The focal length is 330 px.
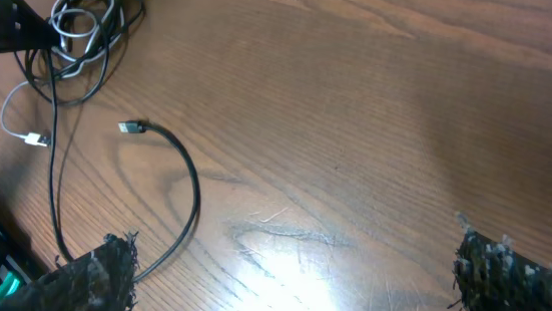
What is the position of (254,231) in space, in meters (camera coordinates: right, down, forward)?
(-0.019, 0.068, 0.297)

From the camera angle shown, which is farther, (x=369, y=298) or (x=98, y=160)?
(x=98, y=160)

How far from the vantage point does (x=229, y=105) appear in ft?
1.094

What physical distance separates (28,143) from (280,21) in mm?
380

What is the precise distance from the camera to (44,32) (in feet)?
1.230

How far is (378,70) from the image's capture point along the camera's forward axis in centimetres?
27.9

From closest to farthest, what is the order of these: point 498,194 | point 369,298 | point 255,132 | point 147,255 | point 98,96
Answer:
point 498,194 < point 369,298 < point 255,132 < point 147,255 < point 98,96

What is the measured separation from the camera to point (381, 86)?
0.905ft

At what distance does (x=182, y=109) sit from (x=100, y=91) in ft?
0.447

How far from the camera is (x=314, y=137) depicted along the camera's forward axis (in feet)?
0.957

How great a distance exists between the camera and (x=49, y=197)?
41.2 centimetres

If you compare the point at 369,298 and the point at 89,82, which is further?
the point at 89,82

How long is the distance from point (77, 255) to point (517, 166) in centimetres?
43.8

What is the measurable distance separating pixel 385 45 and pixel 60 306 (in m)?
0.285

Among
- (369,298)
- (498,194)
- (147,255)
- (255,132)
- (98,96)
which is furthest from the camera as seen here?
(98,96)

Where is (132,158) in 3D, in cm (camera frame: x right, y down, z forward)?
(-16.1, 0.3, 37.2)

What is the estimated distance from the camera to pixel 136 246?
346mm

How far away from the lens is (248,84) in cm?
32.9

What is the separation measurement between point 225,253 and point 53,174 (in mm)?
269

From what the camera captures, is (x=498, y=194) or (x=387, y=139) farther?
(x=387, y=139)

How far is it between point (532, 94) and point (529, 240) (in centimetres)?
10.5

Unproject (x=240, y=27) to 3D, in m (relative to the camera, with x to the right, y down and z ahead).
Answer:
(-0.037, -0.137, 0.347)

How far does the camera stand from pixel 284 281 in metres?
0.278
